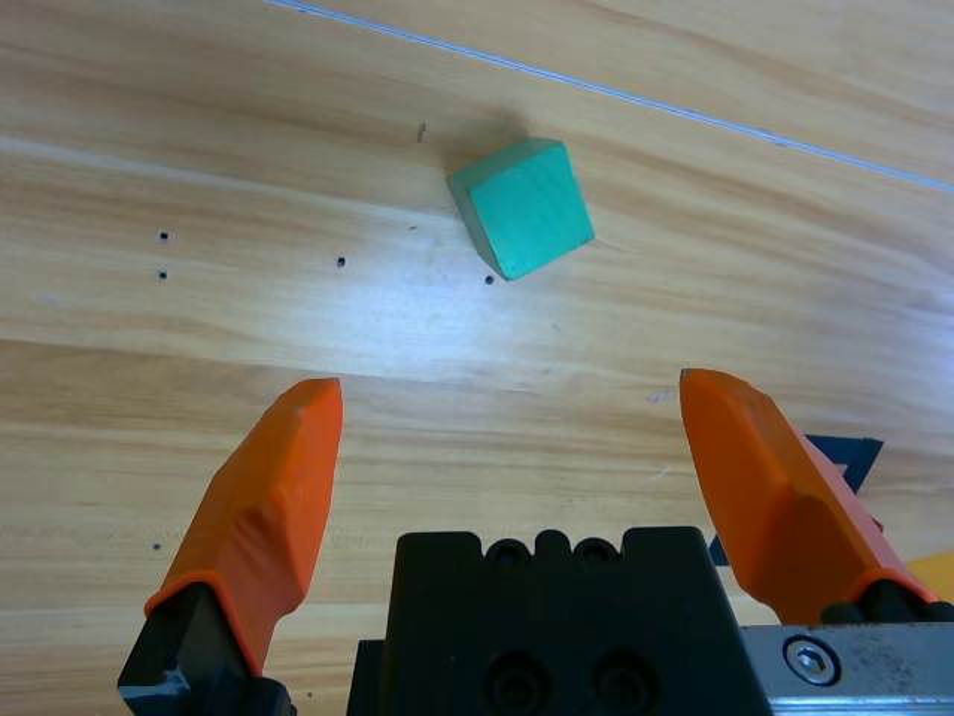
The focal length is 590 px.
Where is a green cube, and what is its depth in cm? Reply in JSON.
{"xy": [522, 205], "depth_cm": 22.0}
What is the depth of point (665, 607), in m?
0.070
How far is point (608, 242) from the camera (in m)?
0.279
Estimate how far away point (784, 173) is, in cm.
28.7
